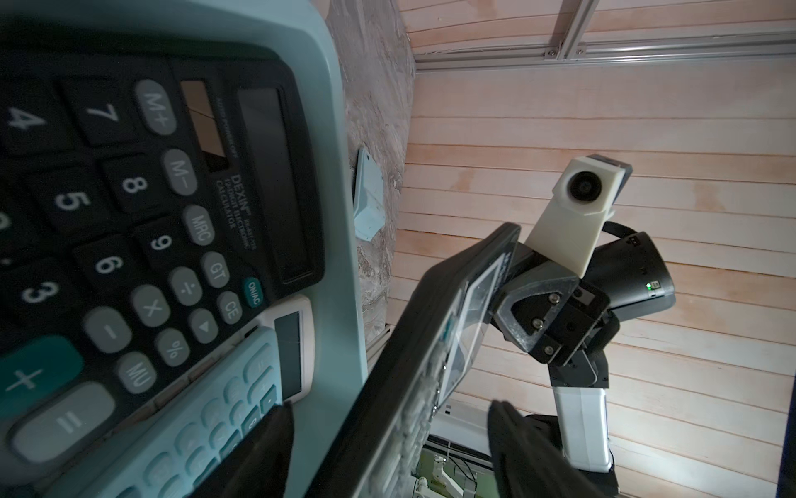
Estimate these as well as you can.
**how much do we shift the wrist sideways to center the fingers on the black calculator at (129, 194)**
left: 0.090 m

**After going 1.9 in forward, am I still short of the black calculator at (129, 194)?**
no

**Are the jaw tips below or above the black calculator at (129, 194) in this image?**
below

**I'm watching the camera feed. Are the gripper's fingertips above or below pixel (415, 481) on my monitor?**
above

